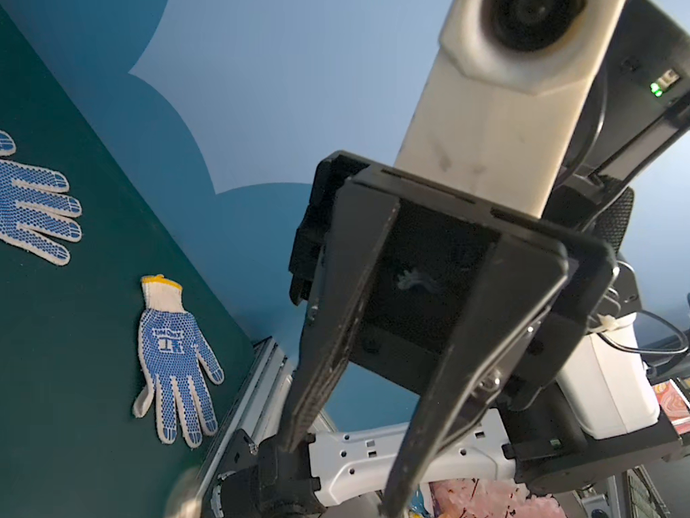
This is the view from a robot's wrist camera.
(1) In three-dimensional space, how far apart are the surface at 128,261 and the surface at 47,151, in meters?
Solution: ~0.167 m
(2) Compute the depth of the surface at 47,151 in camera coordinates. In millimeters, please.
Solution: ~542 mm
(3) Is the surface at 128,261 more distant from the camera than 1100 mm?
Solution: Nope
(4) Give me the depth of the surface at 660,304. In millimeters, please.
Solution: ~699 mm
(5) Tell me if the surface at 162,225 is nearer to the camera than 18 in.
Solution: Nope
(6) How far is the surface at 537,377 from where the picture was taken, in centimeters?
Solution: ~15.8 cm
